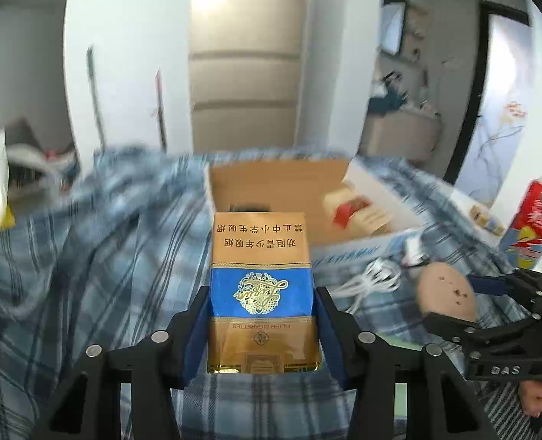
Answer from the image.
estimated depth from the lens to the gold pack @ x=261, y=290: 10.7 centimeters
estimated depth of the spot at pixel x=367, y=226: 26.1 centimeters
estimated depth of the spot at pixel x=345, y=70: 108.2 centimeters
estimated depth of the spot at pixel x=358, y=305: 20.2 centimeters
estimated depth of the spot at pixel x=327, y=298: 10.3 centimeters
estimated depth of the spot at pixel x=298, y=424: 11.5 centimeters
